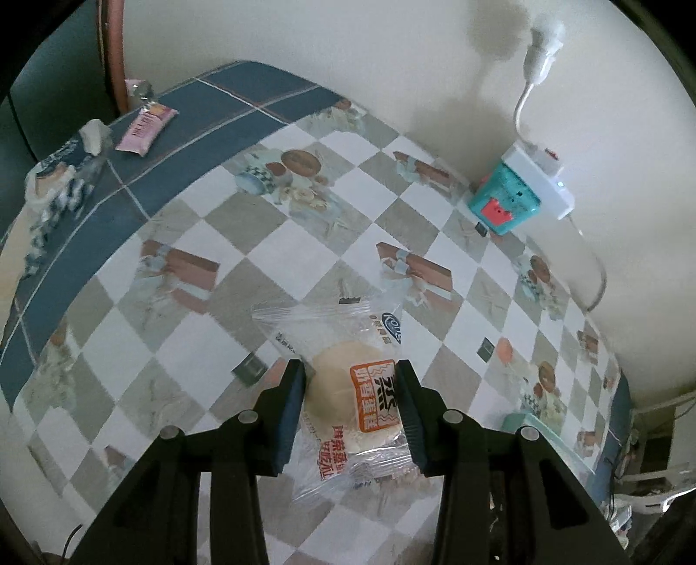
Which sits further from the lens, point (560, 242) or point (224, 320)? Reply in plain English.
Point (560, 242).
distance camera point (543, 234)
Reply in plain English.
I'd say 351 millimeters.
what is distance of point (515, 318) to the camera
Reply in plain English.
About 297 millimeters.
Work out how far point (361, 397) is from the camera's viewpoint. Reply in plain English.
It's about 104 millimeters away.
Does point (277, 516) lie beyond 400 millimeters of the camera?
No.
